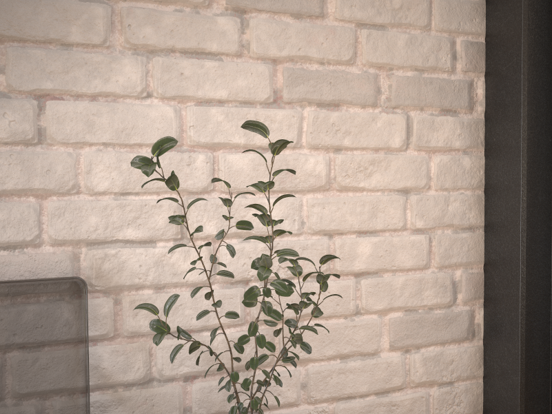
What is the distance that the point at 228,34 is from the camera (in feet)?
3.12

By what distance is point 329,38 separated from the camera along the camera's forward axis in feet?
3.32

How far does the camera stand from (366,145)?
3.43 ft

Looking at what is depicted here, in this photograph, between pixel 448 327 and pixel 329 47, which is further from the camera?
pixel 448 327

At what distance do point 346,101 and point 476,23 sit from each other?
0.31m

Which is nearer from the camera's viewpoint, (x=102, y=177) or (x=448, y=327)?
(x=102, y=177)

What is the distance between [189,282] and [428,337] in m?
0.46

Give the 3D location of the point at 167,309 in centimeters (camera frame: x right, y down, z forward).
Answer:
(-14, 13, 81)

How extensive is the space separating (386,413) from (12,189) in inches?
28.4

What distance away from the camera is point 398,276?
1.08 m

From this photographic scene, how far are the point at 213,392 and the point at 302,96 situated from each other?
497 millimetres

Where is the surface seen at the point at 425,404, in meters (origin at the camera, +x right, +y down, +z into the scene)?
(0.27, 0.36, 1.11)

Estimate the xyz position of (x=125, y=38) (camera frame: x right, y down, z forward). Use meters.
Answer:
(-0.22, -0.25, 0.90)

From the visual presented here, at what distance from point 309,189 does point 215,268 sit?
0.67 ft

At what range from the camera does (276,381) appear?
2.69 feet

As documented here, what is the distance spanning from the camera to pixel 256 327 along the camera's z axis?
774mm

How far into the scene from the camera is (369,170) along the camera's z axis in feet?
3.44

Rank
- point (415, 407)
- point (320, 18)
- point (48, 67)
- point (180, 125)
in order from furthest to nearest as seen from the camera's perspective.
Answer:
point (415, 407) > point (320, 18) > point (180, 125) > point (48, 67)

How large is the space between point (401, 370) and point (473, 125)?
0.47 metres

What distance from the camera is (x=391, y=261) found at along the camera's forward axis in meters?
1.07

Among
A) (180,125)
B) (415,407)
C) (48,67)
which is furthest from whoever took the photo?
(415,407)

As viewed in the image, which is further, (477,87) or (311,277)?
(477,87)

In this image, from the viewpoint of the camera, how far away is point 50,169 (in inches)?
34.3
